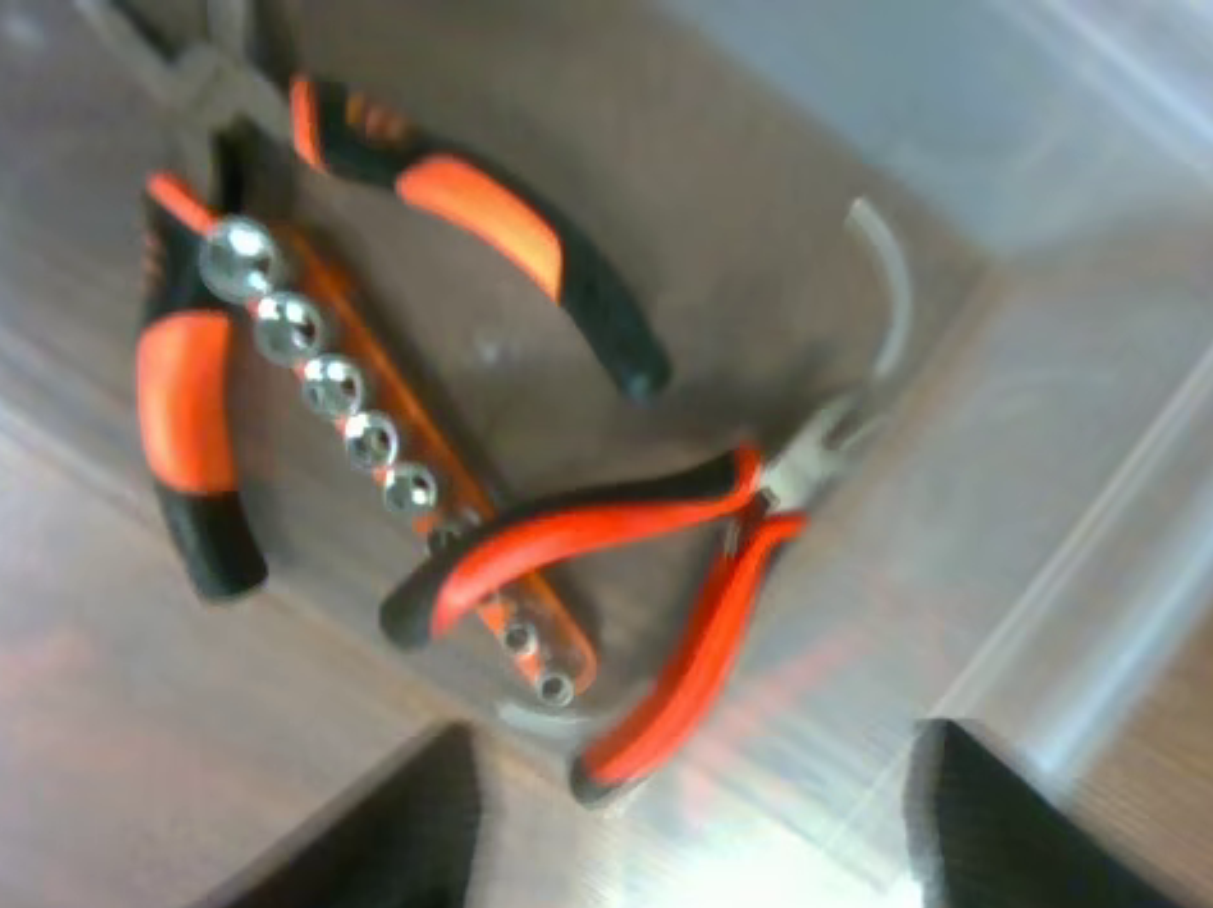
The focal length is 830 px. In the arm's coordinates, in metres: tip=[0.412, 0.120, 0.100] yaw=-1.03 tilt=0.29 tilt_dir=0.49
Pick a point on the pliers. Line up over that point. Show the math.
Pliers: at (735, 489)
Going straight down, the gripper lands at: (685, 544)
Offset right in the picture ~ 0.010 m
Offset up in the picture ~ 0.017 m
Picture right, in the arm's axes = (cos(yaw), sin(yaw)) = (cos(-1.03), sin(-1.03)) = (0.515, -0.857)
Picture up, in the arm's axes = (-sin(yaw), cos(yaw)) = (0.857, 0.515)
Move = offset right * picture right + offset up * picture up = 0.010 * (0.515, -0.857) + 0.017 * (0.857, 0.515) = (0.020, 0.000) m
Goal = tip + move = (0.412, 0.120) + (0.020, 0.000) = (0.432, 0.120) m
Distance to move = sqrt(0.020**2 + 0.000**2) = 0.02000 m
Lined up to begin with (within 0.02 m)? 0.02000 >= 0.02, so no
